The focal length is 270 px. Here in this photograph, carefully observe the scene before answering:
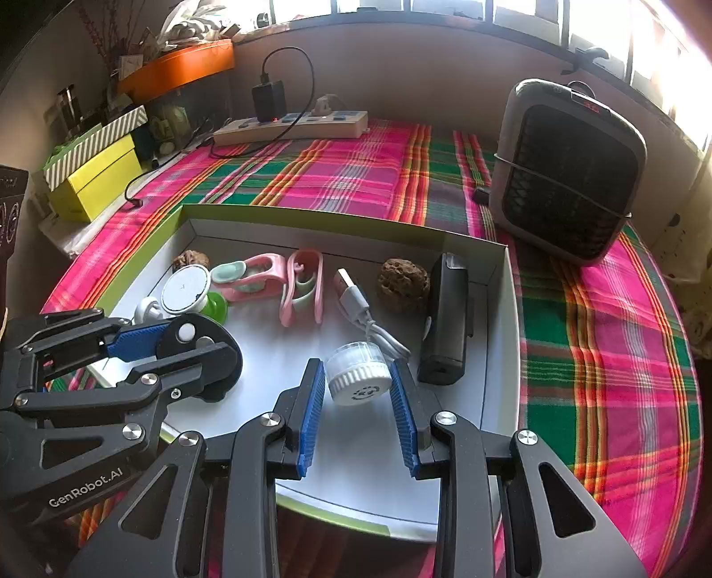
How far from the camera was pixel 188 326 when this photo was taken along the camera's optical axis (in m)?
0.12

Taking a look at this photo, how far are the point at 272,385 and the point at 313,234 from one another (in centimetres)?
9.8

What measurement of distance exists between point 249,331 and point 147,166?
49.4cm

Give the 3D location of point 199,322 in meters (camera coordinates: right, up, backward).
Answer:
(-0.078, -0.012, -0.123)

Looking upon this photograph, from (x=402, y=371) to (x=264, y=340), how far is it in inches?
3.19

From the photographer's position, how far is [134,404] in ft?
0.22

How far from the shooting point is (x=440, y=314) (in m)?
0.12

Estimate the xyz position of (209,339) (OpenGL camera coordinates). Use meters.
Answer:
(-0.072, -0.020, -0.123)

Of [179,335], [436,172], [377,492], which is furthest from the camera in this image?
[436,172]

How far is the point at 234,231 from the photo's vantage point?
0.628 ft

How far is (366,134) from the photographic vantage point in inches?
13.71

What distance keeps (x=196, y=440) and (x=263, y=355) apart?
0.256 ft

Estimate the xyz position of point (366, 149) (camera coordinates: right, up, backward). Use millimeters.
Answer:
(15, 187, -309)

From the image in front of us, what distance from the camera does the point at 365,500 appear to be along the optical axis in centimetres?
9.5

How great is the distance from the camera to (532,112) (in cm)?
12.0

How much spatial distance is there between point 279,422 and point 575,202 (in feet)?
0.71

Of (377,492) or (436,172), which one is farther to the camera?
(436,172)

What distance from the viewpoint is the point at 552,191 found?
5.68 inches

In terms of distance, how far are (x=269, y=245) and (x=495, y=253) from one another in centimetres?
15.4

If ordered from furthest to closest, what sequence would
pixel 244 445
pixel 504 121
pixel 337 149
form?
pixel 337 149, pixel 504 121, pixel 244 445

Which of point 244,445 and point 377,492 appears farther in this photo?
point 377,492

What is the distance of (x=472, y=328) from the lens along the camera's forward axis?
0.14m

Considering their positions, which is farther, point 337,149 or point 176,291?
point 337,149
